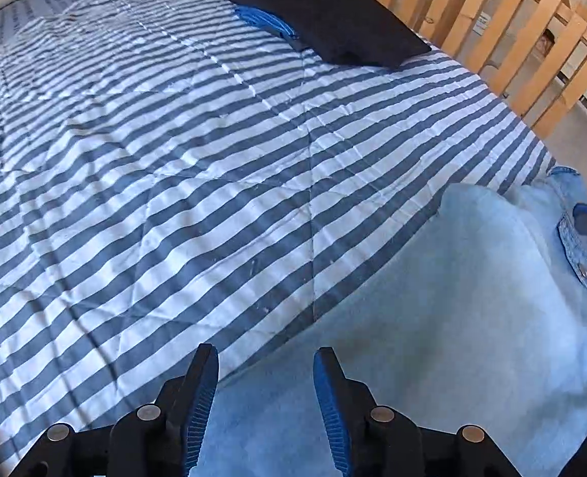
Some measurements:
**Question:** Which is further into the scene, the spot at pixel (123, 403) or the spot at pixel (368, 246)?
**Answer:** the spot at pixel (368, 246)

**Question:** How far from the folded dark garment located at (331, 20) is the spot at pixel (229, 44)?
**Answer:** 5.3 in

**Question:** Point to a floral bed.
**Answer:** not found

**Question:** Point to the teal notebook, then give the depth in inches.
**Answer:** no teal notebook visible

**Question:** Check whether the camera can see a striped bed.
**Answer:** yes

